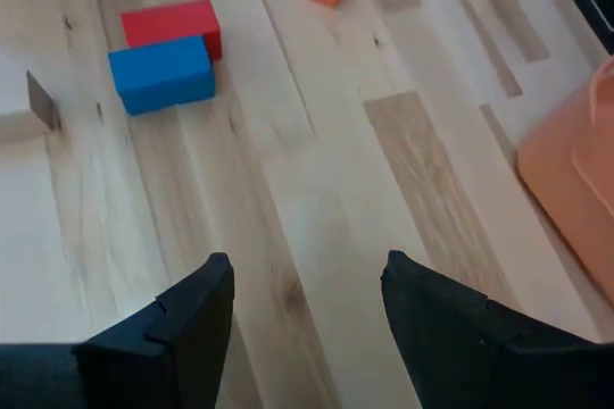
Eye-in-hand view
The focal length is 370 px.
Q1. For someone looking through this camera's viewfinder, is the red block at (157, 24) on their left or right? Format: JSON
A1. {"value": "left"}

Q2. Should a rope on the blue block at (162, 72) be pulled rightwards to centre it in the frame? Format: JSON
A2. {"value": "yes"}

